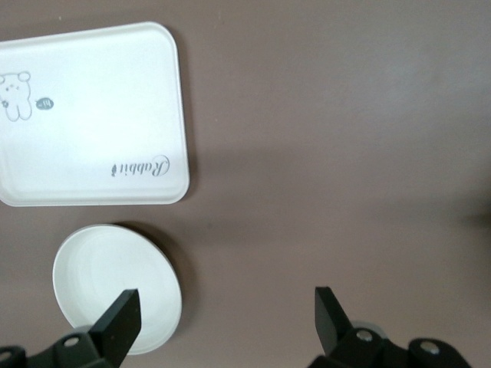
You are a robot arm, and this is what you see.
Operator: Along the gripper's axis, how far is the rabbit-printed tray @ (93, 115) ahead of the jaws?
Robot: Estimated 23.8 centimeters.
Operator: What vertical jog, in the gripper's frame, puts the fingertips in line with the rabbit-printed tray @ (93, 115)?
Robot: The gripper should go 12.4 centimeters up.
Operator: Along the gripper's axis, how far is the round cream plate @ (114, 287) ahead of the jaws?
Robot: Estimated 26.2 centimeters.
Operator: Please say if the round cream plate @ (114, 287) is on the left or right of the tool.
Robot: The round cream plate @ (114, 287)? left.
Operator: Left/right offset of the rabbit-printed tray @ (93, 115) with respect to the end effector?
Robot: 18.8 centimeters left, more or less.
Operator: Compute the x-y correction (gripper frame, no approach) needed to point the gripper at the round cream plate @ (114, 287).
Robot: Go 18.3 centimeters left and 12.2 centimeters down.
